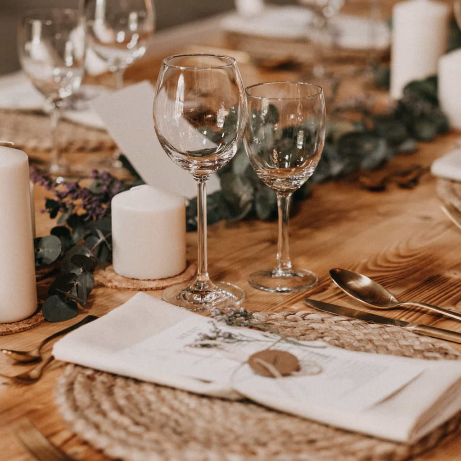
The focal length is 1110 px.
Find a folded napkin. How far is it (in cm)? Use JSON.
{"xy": [304, 29], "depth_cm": 175.2}
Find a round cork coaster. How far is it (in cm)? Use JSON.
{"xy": [137, 284], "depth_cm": 93.2}
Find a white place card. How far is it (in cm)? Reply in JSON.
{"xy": [145, 140], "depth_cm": 103.6}
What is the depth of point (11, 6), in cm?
229.5
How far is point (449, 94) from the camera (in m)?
1.392
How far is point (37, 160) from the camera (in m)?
1.265
